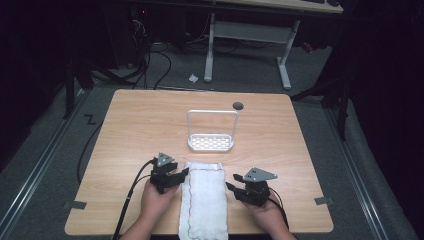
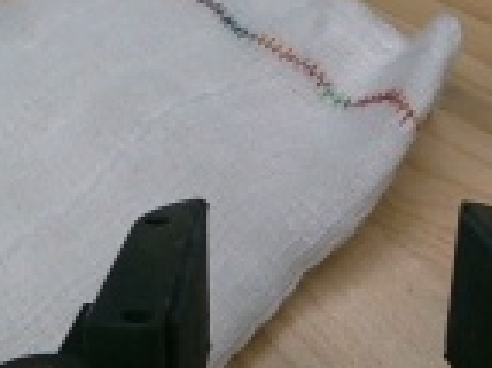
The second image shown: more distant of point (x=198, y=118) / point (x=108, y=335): point (x=198, y=118)
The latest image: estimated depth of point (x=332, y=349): 13.6 cm
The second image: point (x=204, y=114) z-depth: 16.7 cm
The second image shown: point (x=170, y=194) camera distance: 15.3 cm
